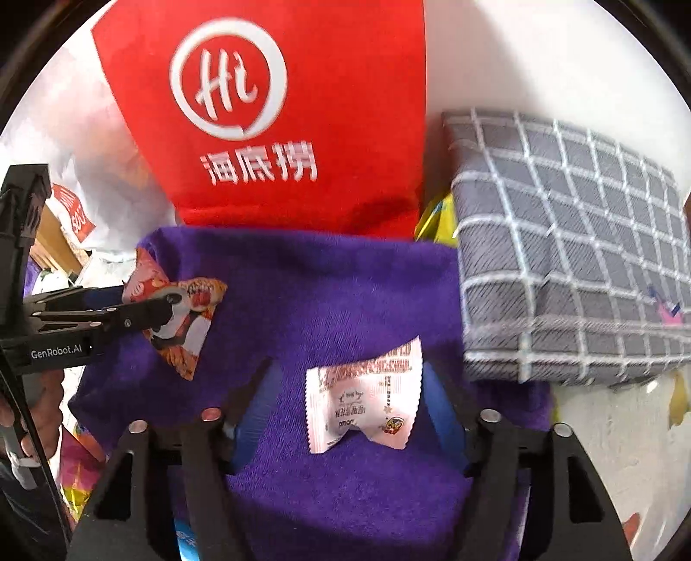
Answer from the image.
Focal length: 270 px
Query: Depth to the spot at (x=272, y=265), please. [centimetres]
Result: 20.6 centimetres.
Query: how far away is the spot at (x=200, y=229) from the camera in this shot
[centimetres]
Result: 21.0 centimetres.
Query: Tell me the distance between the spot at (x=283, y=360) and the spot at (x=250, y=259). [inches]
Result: 3.6 inches.
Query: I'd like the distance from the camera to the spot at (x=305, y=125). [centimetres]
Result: 12.8 centimetres.
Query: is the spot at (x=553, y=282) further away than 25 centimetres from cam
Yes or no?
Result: No.
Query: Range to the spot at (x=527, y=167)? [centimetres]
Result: 16.2 centimetres.
